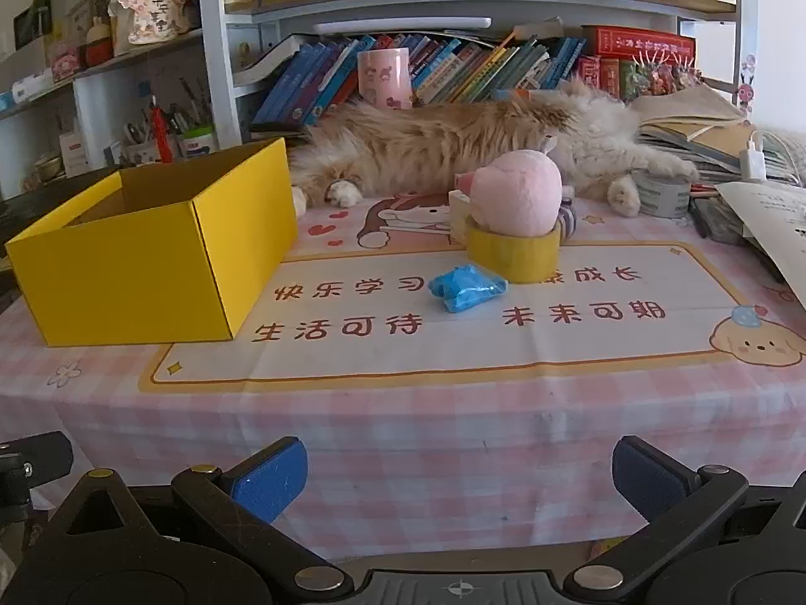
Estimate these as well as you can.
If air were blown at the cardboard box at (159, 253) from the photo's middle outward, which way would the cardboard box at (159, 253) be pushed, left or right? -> left
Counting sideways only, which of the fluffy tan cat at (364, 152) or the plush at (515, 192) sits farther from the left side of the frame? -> the plush
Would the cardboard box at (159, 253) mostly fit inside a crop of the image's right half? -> no
